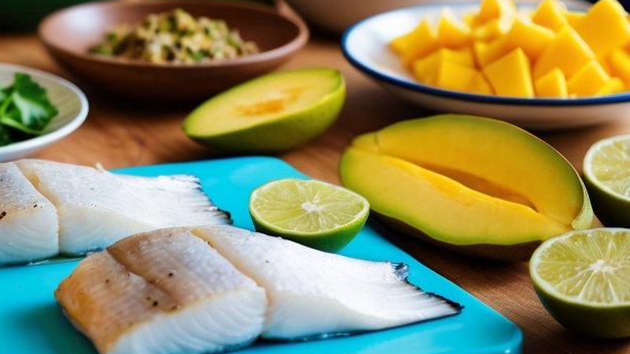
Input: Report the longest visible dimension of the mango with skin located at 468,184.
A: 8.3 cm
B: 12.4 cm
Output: B
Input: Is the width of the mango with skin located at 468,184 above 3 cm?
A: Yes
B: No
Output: A
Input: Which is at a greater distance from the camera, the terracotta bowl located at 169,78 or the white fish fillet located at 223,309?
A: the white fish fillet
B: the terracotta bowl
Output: B
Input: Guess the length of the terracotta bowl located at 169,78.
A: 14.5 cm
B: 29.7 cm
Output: A
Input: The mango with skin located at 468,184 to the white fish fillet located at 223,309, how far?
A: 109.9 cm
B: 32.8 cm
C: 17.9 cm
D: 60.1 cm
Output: C
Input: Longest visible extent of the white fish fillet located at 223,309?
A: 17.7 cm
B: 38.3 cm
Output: A
